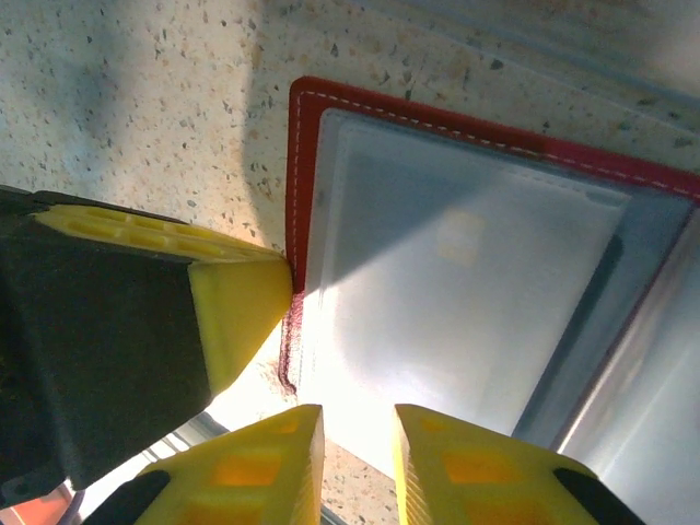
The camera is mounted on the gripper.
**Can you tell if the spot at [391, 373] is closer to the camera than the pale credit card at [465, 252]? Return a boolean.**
false

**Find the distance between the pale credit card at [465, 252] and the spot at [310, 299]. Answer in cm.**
about 4.8 centimetres

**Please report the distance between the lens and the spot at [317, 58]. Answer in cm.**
about 9.9 centimetres

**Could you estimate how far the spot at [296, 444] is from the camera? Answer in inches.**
about 2.8 inches

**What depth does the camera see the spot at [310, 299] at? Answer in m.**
about 0.117 metres

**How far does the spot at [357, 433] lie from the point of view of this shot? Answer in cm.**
about 12.6 centimetres

